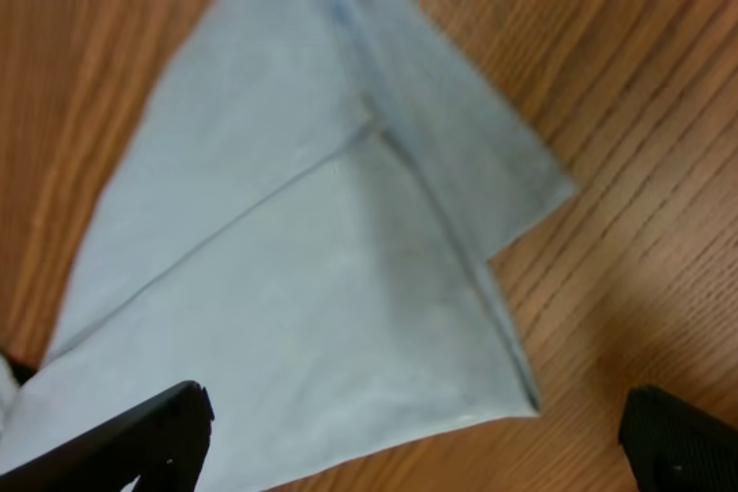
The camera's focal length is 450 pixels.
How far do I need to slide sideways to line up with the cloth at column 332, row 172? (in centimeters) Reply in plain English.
Measured sideways from the fingers, the position of the cloth at column 332, row 172 is 3.6 centimeters to the left.

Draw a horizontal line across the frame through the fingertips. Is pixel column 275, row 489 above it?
No.

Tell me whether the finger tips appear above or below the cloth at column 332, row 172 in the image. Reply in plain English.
In the image, the finger tips are below the cloth at column 332, row 172.

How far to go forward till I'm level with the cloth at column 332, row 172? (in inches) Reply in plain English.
Depth-wise, along the approach, the cloth at column 332, row 172 lies in front of the fingers by 4.5 inches.

